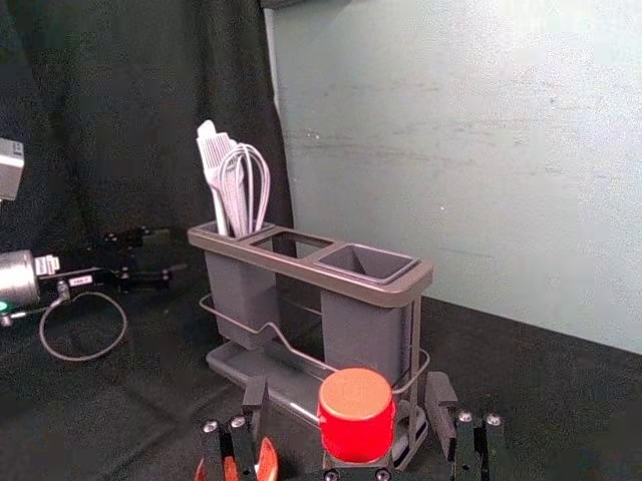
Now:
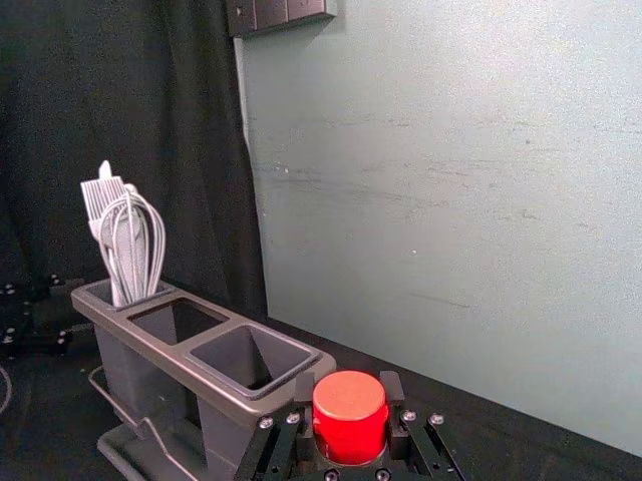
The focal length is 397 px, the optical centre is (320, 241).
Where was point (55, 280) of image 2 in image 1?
[145, 230]
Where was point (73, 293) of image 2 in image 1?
[190, 231]
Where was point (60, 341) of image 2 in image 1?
[165, 277]
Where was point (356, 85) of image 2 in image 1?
[387, 52]
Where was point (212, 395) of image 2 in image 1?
[347, 287]
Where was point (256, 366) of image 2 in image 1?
hidden
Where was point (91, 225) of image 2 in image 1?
[207, 173]
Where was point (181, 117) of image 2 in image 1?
[217, 87]
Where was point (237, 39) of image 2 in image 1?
[267, 10]
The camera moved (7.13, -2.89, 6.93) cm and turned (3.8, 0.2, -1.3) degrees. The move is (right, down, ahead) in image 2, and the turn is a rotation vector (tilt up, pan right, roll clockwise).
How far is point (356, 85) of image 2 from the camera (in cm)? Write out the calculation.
In image 1: (387, 52)
Lens distortion: small
With the camera's turn undone = (387, 52) rotated by (-3.8, -0.2, 1.3) degrees = (388, 85)
Parallax in x = 388 − 356 = 32 px
Pixels from centre = 388 − 320 = 68 px
Depth = (focal length × move right − pixels from centre × move ahead) ÷ parallax = (397 × 7.13 − 68 × 6.93) ÷ 32 = (2830.61 − 471.24) ÷ 32 = 2359.37 ÷ 32 = 73.7 cm
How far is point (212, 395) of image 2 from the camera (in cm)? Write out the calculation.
In image 1: (347, 287)
Lens distortion: small
With the camera's turn undone = (347, 287) rotated by (-3.8, -0.2, 1.3) degrees = (345, 315)
Parallax in x = 345 − 212 = 133 px
Pixels from centre = 345 − 320 = 25 px
Depth = (focal length × move right − pixels from centre × move ahead) ÷ parallax = (397 × 7.13 − 25 × 6.93) ÷ 133 = (2830.61 − 173.25) ÷ 133 = 2657.36 ÷ 133 = 20.0 cm
